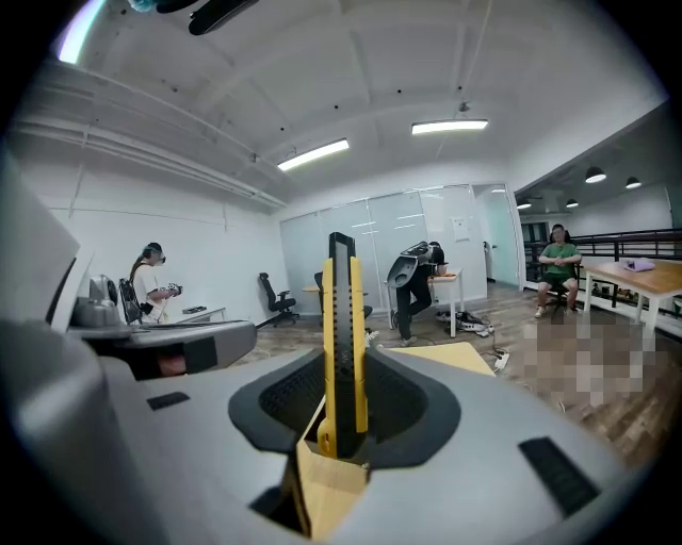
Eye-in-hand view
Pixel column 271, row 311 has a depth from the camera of 329 cm.
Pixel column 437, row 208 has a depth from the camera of 286 cm.
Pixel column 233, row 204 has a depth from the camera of 277 cm.
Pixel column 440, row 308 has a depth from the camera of 276 cm.
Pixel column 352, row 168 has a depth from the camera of 326 cm.
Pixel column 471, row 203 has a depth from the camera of 266 cm.
